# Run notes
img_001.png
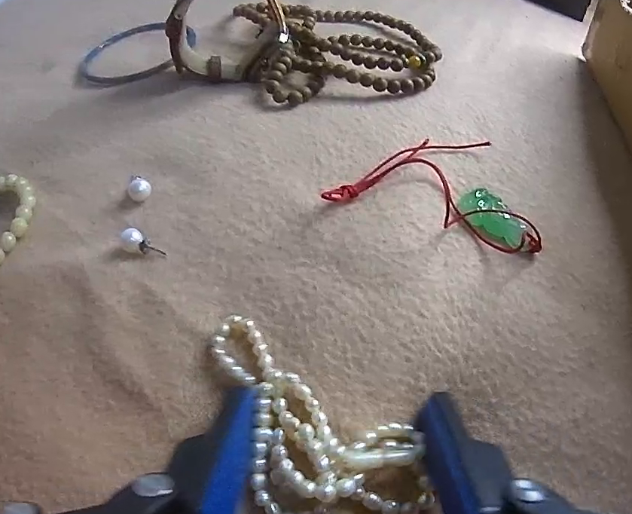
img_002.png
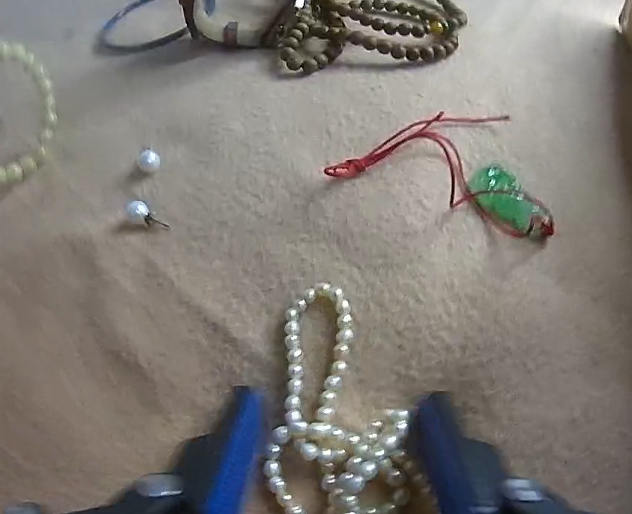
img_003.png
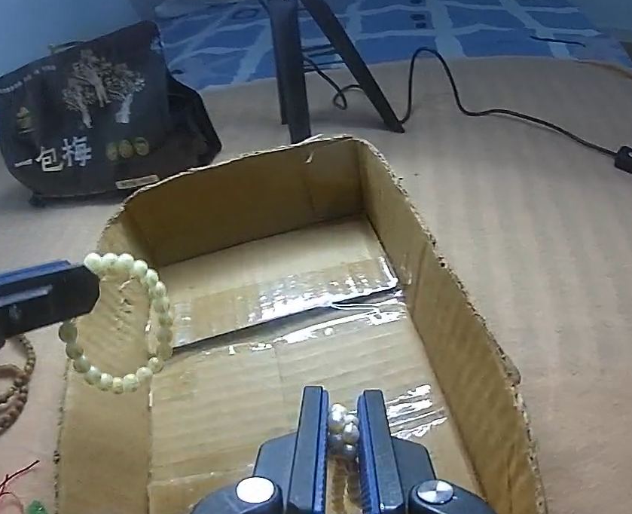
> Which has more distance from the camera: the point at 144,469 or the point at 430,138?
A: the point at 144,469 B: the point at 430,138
B
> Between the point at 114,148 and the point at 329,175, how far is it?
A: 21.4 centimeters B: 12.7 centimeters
A
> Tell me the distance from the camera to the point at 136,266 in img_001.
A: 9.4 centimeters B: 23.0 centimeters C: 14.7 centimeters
C
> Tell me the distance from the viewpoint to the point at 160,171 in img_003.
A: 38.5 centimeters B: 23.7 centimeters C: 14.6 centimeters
A
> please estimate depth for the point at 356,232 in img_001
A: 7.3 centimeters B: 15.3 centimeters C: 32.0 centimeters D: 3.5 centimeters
B
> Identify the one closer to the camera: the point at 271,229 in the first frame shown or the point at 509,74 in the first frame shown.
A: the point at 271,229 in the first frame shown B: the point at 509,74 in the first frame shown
A
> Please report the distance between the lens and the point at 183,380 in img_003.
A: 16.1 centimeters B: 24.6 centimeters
B
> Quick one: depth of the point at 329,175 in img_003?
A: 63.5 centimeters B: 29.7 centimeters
B
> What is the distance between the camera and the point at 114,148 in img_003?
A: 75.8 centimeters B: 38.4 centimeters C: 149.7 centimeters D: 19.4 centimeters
B
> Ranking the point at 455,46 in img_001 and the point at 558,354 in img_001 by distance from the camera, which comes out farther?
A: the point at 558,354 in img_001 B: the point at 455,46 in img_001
B
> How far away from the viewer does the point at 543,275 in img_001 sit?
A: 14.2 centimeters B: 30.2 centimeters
A
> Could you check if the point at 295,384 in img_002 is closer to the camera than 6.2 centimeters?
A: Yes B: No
B
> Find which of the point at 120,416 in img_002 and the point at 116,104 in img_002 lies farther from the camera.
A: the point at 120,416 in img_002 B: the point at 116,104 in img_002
B
